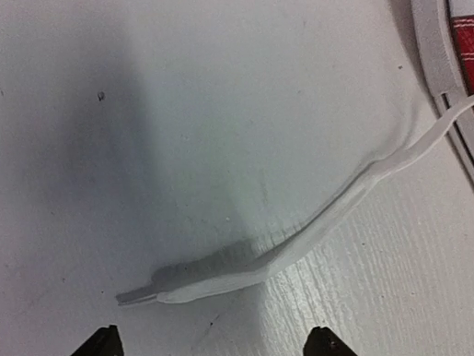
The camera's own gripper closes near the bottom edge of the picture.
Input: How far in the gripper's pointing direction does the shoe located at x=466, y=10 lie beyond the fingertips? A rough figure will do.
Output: 7 cm
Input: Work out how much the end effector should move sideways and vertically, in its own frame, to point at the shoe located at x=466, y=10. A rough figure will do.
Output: 13 cm right, 12 cm up
